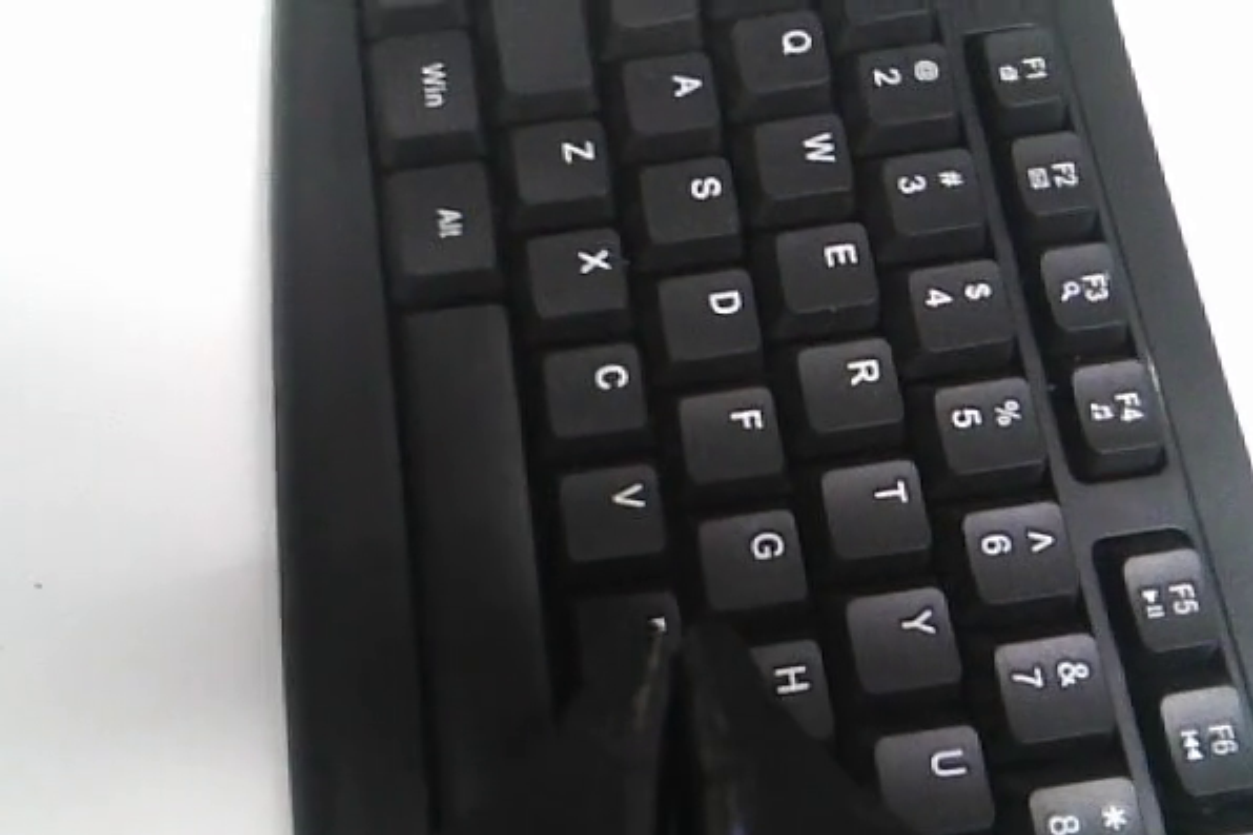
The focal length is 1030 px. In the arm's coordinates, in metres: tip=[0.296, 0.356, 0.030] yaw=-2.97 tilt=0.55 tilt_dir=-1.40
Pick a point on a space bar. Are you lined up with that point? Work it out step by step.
Space bar: at (471, 484)
Going straight down, the gripper lands at: (670, 739)
Error right in the image ~ -0.029 m
Error up in the image ~ 0.036 m
Image right, in the arm's axes = (cos(yaw), sin(yaw)) = (cos(-2.97), sin(-2.97)) = (-0.985, -0.171)
Image up, in the arm's axes = (-sin(yaw), cos(yaw)) = (0.171, -0.985)
Move = error right * image right + error up * image up = -0.029 * (-0.985, -0.171) + 0.036 * (0.171, -0.985) = (0.035, -0.031) m
Target = tip + move = (0.296, 0.356) + (0.035, -0.031) = (0.331, 0.325) m
Length of the move = sqrt(0.035**2 + (-0.031)**2) = 0.047 m
Lined up (within 0.02 m)? 0.047 >= 0.02, so no
